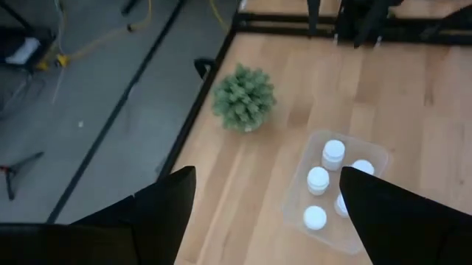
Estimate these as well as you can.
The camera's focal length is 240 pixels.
1. Is the gripper going to be short of the white bottle near x=333, y=150 even after moving 49 centimetres in the direction it points? (yes/no)
No.
2. In the photo, does the white bottle near x=333, y=150 appear to the left of the hand? (yes/no)
No.
3. Along the approach direction, how far must the gripper still advance to reach the green plant? [centimetres] Round it. Say it as you would aloud.
Thirty-nine centimetres.
